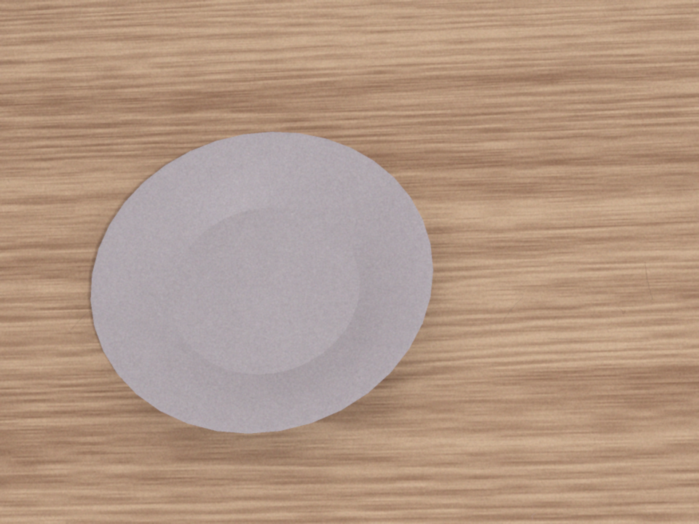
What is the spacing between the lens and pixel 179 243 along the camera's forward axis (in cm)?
63.3

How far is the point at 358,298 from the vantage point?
61.1cm

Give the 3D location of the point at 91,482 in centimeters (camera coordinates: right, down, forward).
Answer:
(-12.2, 10.4, 57.8)

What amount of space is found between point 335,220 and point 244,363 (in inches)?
3.56

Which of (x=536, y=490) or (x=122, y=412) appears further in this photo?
(x=122, y=412)

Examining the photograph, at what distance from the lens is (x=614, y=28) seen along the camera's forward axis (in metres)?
0.688

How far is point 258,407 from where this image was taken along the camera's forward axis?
1.885 ft

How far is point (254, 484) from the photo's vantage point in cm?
57.1

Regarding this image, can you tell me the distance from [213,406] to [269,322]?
5.6 centimetres

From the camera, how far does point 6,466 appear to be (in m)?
0.586

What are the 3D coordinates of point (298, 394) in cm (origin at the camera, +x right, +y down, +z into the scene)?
(-2.4, 6.3, 57.8)

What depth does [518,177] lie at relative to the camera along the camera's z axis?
2.112 feet

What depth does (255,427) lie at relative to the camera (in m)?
0.564

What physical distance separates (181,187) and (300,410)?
14.4 cm

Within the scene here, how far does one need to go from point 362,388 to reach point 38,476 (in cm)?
16.0

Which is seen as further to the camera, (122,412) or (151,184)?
(151,184)

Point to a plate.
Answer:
(261,282)
